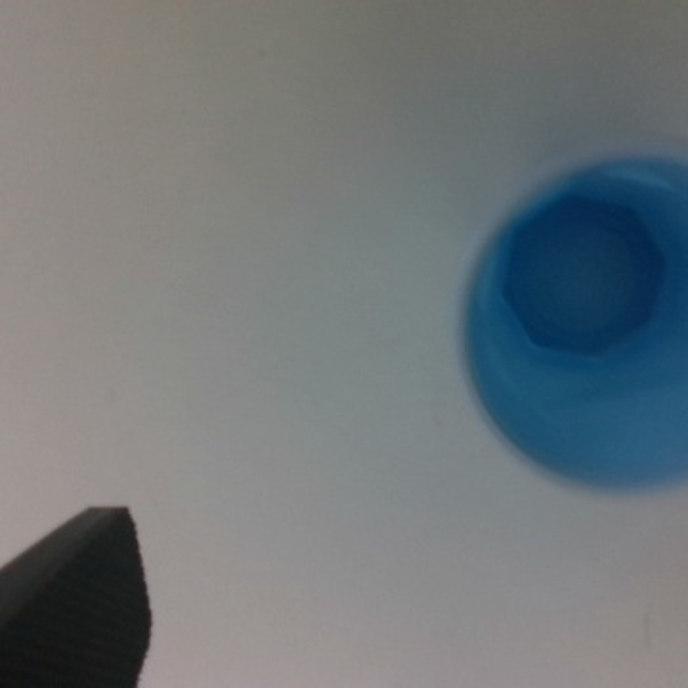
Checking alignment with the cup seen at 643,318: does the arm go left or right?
right

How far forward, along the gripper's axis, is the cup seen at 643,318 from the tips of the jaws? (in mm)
125 mm

